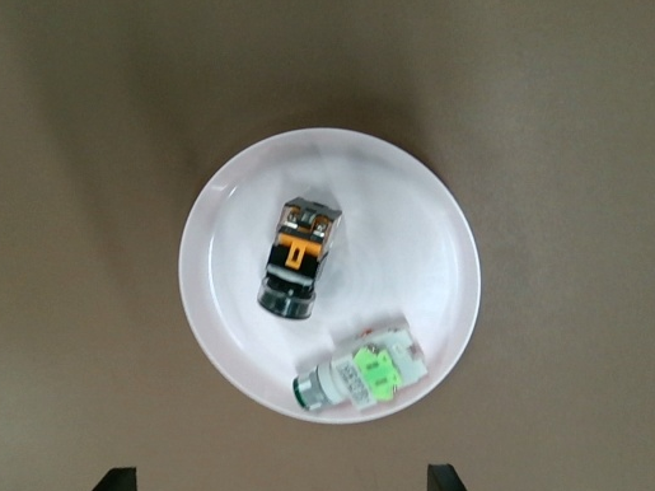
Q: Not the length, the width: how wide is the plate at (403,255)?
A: The plate at (403,255): about 18.5 centimetres.
